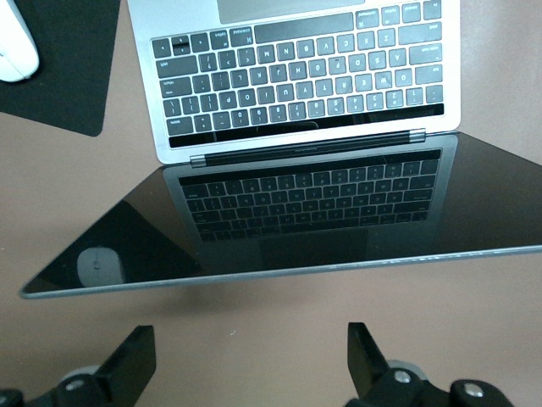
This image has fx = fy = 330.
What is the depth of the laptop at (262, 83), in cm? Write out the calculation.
Real size ~ 30.4 cm
Edge pixels: (144, 83), (459, 83)
Size in the image = 459 - 144 = 315 px
Distance = focal length * real size / size in the image = 330 * 30.4 / 315 = 31.8 cm
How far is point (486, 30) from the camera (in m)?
0.303
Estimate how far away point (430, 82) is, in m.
0.309
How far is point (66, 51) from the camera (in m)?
0.324
